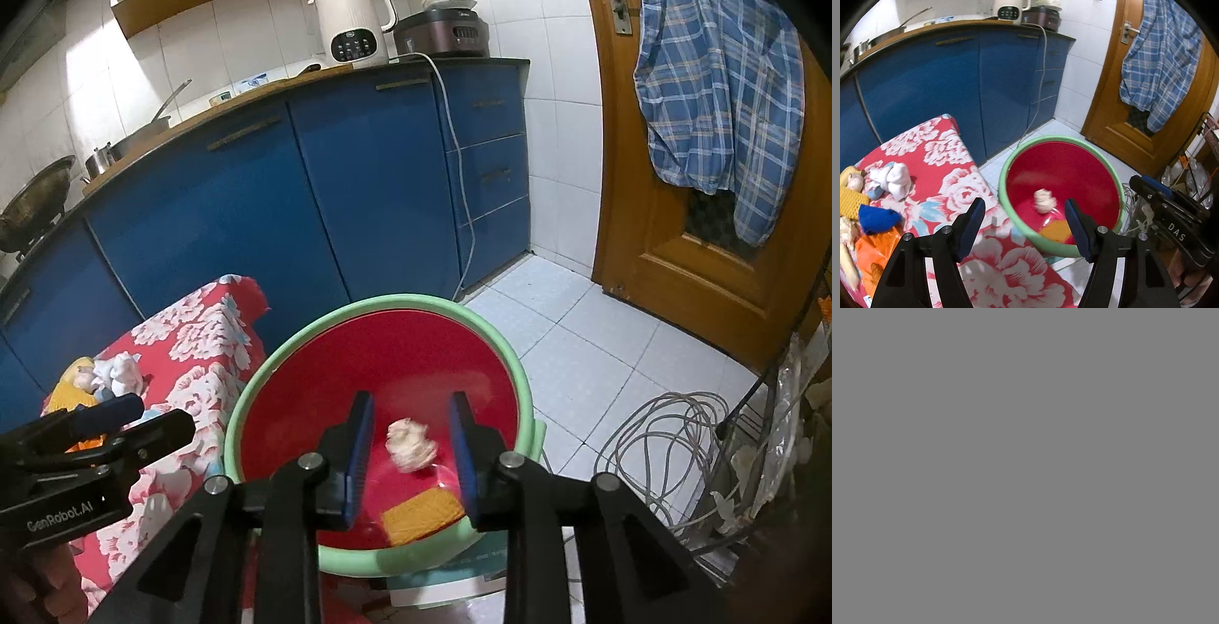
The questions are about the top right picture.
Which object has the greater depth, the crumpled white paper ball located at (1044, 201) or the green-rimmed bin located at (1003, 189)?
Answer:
the crumpled white paper ball
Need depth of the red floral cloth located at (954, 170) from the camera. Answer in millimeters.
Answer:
approximately 218 mm
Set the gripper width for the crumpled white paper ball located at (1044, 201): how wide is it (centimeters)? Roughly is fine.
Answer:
approximately 7 cm
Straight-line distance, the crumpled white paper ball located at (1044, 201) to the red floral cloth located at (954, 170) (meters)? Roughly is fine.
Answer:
approximately 0.30 m
